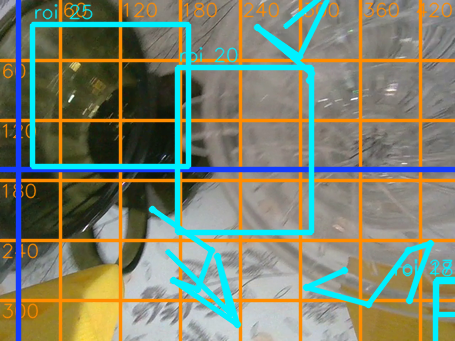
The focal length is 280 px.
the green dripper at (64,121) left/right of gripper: left
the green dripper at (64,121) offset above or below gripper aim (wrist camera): 3 cm up
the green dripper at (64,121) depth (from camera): 15 cm
